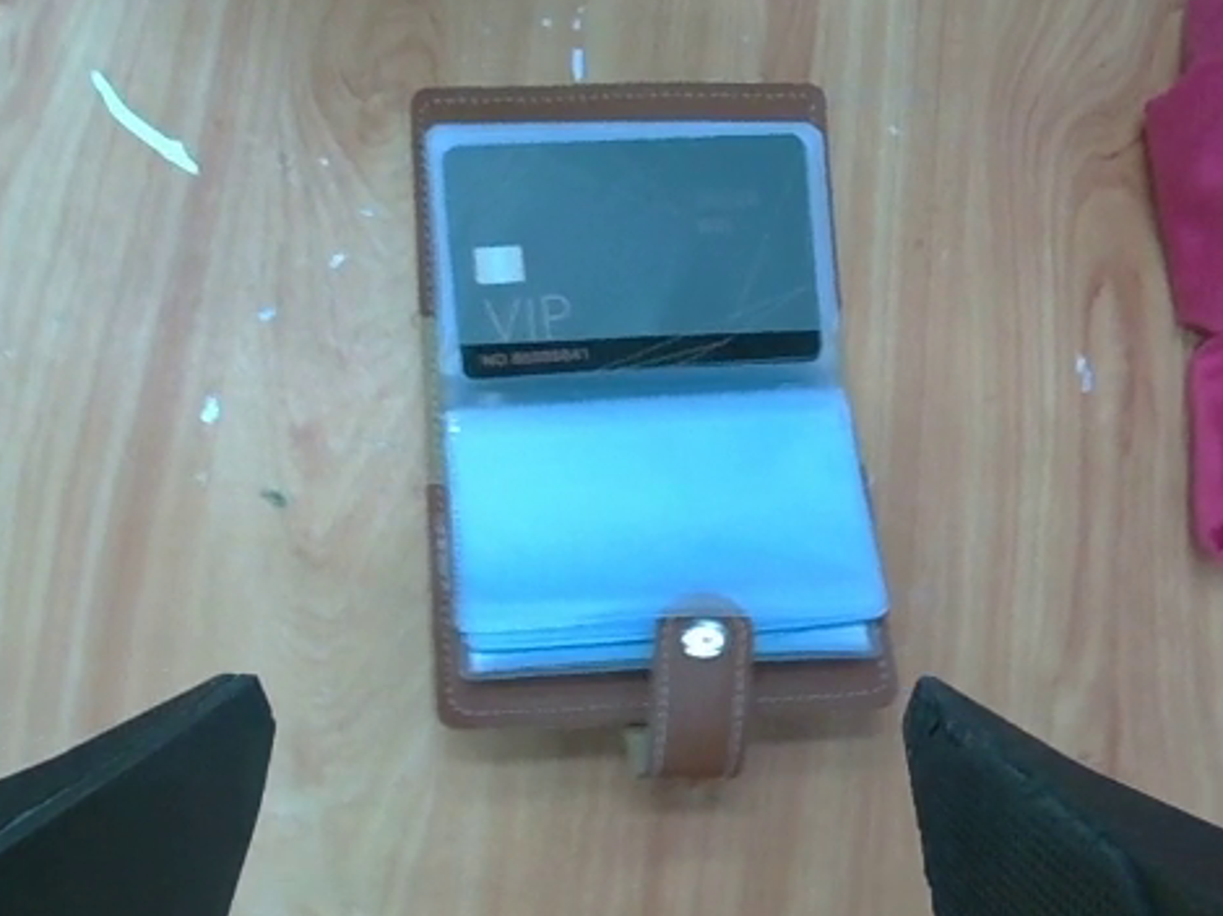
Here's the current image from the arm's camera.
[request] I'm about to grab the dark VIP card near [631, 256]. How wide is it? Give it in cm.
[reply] 5.4 cm
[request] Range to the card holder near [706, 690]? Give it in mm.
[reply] 236 mm
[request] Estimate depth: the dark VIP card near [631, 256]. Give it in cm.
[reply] 26.1 cm
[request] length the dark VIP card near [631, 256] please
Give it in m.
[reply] 0.086 m
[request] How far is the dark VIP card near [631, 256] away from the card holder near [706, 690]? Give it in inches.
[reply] 4.0 in
